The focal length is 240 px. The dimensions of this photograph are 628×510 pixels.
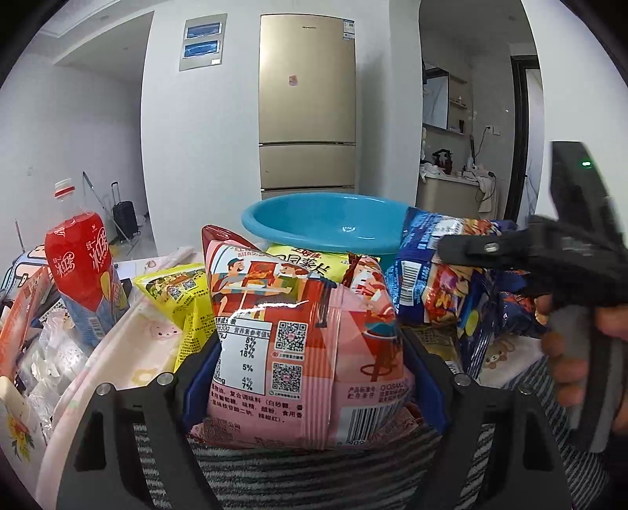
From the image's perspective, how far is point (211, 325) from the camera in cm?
20.2

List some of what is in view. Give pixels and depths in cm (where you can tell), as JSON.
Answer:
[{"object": "gold fridge", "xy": [308, 98], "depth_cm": 103.3}, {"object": "dark blue snack bag", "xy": [424, 283]}, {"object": "pink patterned cloth", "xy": [130, 353], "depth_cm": 20.4}, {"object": "red drink bottle", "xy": [84, 274]}, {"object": "turquoise basin", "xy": [334, 227], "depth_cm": 54.9}]

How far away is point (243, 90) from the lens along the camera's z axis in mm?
1325

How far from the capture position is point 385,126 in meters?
1.303

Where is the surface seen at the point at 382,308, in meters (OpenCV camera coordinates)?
(0.028, 0.017, 0.093)

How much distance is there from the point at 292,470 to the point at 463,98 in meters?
2.672

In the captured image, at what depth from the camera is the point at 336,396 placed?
2.90 inches

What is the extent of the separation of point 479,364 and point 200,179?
1.857m

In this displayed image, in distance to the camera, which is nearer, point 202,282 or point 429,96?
point 202,282

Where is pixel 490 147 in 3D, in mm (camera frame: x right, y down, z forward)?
(1640, -1087, 1578)

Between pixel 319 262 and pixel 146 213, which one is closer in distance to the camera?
pixel 319 262

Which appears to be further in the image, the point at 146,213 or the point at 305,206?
the point at 146,213

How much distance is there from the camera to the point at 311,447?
74mm

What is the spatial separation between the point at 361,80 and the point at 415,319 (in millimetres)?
1960

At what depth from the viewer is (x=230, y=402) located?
0.244 ft

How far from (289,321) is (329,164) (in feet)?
4.187

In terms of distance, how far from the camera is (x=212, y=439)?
0.077 metres

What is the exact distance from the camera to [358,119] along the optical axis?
1.598 metres
